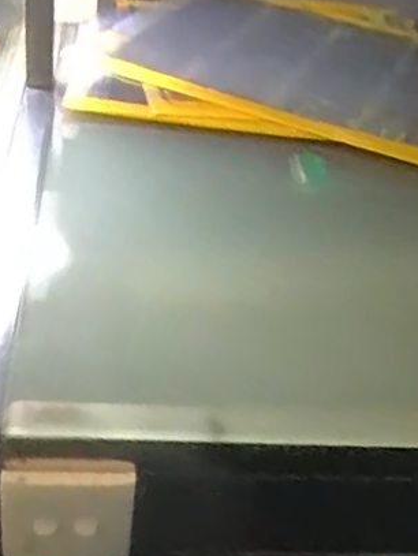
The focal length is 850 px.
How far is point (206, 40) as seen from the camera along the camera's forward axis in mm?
1032

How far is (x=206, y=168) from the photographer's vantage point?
83.2 cm

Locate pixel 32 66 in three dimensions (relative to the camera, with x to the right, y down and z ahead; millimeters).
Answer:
(-184, -220, 882)

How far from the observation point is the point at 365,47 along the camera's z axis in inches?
40.73

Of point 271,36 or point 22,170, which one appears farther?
point 271,36

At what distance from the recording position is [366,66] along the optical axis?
1023 mm

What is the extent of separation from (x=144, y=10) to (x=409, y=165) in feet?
1.339

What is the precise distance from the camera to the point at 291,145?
86.0 centimetres

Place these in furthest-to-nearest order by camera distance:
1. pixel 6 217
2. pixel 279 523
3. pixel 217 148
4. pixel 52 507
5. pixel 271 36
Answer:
pixel 271 36 → pixel 6 217 → pixel 217 148 → pixel 279 523 → pixel 52 507

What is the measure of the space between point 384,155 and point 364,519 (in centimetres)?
40.7

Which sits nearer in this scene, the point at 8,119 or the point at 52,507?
the point at 52,507

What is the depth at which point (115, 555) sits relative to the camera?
571 millimetres

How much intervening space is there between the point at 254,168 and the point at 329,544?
38.3 centimetres

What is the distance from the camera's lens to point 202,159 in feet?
2.730

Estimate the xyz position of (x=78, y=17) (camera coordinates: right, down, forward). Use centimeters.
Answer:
(-15.4, -30.8, 100.2)

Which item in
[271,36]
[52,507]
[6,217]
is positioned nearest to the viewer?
[52,507]

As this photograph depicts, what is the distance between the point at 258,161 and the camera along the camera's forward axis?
0.851m

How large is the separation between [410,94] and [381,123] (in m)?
0.088

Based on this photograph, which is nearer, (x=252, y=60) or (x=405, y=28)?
(x=252, y=60)

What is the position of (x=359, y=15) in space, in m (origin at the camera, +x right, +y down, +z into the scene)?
(0.205, -0.356, 1.163)

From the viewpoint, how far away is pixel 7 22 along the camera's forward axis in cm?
101.6

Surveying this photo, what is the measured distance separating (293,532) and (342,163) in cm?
39.8

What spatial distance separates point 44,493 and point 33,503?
0.011 m
